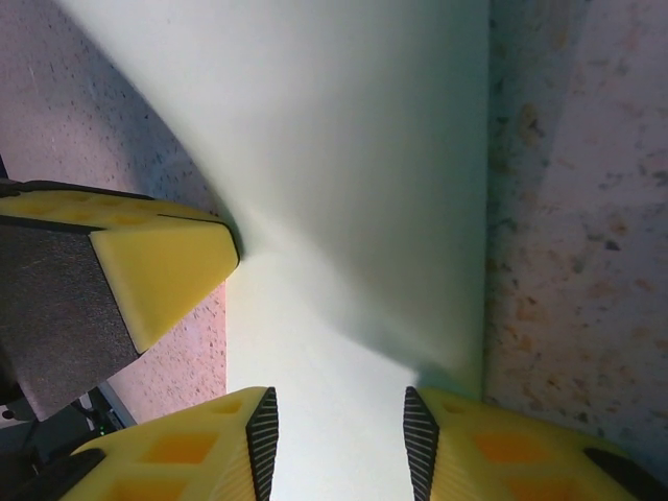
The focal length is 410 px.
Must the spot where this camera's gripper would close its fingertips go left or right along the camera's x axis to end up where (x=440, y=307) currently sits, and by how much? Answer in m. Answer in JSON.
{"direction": "right", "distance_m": 0.019}

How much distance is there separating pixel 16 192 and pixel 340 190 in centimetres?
10.0

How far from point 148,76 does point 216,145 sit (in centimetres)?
4.7

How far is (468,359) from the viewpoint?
0.08m

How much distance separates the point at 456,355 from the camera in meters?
0.08

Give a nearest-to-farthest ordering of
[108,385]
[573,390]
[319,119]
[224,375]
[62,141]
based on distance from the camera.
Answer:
[573,390], [319,119], [224,375], [62,141], [108,385]

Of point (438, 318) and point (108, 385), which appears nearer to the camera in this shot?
point (438, 318)

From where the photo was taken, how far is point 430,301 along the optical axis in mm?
82

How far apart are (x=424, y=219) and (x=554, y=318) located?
28mm

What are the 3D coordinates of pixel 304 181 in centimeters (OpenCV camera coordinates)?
(-0.8, -1.8, 9.9)

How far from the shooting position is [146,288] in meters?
0.11

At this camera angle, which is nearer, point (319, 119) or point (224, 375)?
point (319, 119)

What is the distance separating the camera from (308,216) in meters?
0.10

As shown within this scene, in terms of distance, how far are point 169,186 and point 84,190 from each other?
31 mm

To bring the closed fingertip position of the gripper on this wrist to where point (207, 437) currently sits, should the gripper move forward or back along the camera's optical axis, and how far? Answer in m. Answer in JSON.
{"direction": "back", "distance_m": 0.026}

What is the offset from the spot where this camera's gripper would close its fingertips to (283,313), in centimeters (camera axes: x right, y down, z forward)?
(-1.7, -1.6, 3.3)

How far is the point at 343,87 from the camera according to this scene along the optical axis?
0.270 feet

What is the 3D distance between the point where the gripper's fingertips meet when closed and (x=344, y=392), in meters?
0.02

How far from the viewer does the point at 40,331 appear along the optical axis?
10.1cm

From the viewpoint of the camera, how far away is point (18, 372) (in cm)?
10.4

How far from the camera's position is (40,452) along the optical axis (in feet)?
1.37

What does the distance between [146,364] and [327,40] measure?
0.26 meters

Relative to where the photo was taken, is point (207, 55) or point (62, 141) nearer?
point (207, 55)

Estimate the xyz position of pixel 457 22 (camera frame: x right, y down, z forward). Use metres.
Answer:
(0.019, -0.036, 0.062)

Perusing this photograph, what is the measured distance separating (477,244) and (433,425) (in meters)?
0.03

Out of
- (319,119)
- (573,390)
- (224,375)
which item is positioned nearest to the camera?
(573,390)

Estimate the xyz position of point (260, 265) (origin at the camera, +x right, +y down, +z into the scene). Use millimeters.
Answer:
(-23, 3, 126)
